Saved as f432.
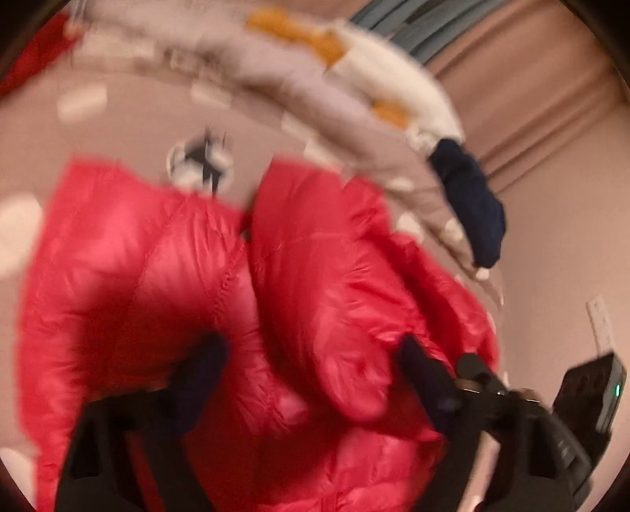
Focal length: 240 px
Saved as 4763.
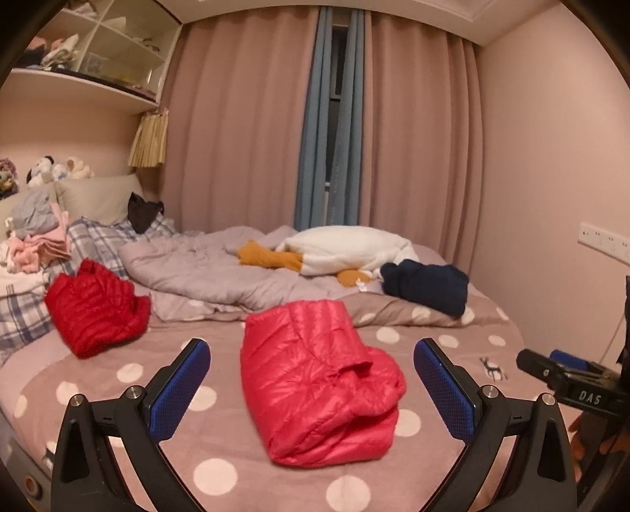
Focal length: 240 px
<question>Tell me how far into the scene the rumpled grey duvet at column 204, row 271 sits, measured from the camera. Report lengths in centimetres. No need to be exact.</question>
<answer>89 centimeters.</answer>
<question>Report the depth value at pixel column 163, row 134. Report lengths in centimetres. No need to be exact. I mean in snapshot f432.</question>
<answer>18 centimeters.</answer>
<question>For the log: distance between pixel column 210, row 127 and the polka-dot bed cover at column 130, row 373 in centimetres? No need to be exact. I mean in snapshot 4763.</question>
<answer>153 centimeters.</answer>
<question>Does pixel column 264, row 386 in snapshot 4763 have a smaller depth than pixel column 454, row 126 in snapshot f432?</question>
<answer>Yes.</answer>
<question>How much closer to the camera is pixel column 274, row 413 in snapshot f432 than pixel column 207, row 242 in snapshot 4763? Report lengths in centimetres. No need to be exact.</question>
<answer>112 centimeters.</answer>
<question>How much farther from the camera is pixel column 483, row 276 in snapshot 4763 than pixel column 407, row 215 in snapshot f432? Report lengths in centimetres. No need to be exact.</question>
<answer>98 centimeters.</answer>
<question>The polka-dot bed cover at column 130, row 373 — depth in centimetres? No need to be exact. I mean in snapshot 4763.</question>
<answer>40 centimeters.</answer>
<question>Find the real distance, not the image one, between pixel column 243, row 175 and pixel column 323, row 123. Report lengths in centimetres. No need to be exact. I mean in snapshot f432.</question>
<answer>16 centimeters.</answer>
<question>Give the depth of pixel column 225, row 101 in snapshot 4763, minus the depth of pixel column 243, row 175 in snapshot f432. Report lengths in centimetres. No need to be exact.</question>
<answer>103 centimeters.</answer>
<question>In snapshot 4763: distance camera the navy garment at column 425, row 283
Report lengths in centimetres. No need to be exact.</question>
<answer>75 centimeters.</answer>
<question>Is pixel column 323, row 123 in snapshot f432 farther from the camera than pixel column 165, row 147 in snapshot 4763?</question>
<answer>No.</answer>
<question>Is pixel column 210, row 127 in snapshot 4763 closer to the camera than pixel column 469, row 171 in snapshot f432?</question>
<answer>No.</answer>
